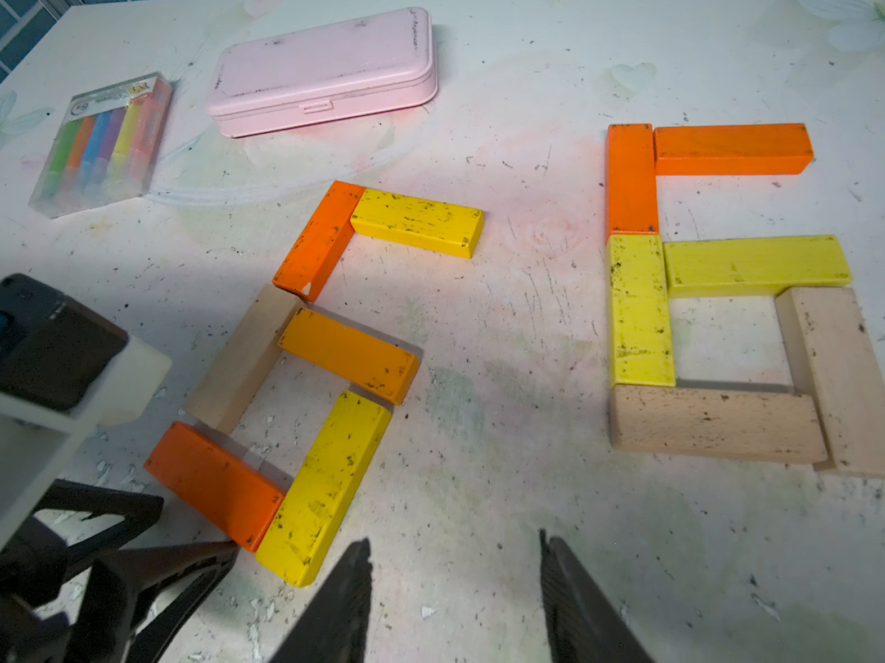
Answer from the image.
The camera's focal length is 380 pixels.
The desk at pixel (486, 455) — depth? Report lengths in centimeters. Leave out the unit.
Answer:
20.8
The pink case: how long? Report lengths in centimeters. Leave out the unit.
Answer:
19.9
How far should the jaws open to grab the pink case? Report lengths in centimeters. Leave out the unit.
Answer:
8.6
Between the desk and the pink case at pixel (321, 64), how far is it? Report lengths in centimeters. Leave out the unit.
Answer:
32.3
Please report the distance between the lens and the pink case. Report lengths in centimeters. Leave out the unit.
Answer:
31.9
